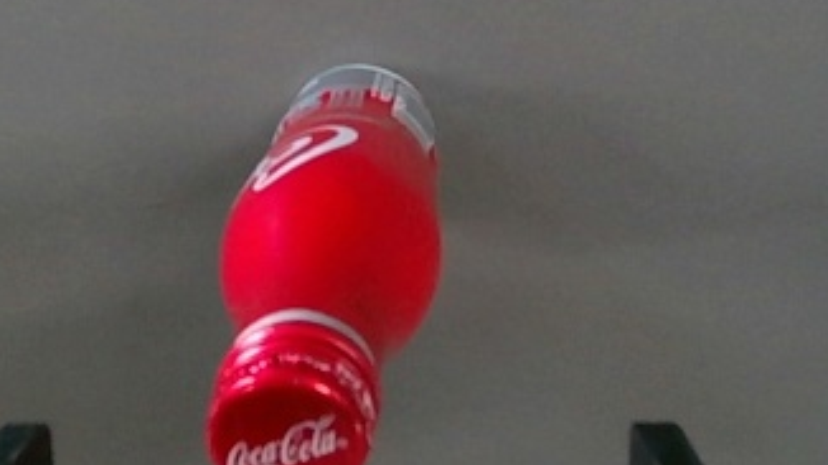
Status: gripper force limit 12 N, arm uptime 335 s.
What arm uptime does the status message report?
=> The reported arm uptime is 335 s.
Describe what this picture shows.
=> A red Coca-Cola bottle is seen on a plain grey surface, with its cap toward the camera and two dark gripper tips at the bottom edge.
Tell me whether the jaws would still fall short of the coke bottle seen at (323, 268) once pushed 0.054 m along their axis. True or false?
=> false
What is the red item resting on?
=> It is resting on a plain grey surface.
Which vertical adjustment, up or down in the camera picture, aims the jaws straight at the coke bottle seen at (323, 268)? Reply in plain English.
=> Up, toward the coke bottle seen at (323, 268).
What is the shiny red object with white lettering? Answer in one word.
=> Bottle
